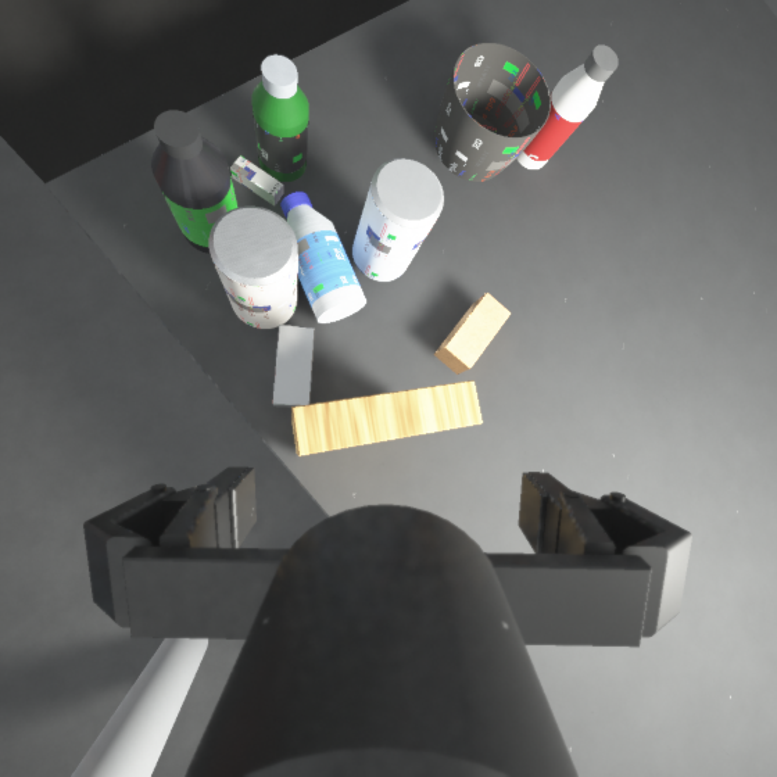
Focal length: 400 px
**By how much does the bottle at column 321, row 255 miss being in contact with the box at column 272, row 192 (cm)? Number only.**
1.7

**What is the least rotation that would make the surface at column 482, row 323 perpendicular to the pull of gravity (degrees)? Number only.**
0

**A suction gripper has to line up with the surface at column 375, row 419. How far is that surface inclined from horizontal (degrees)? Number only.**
0

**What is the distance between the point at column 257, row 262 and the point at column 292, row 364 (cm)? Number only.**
11.5

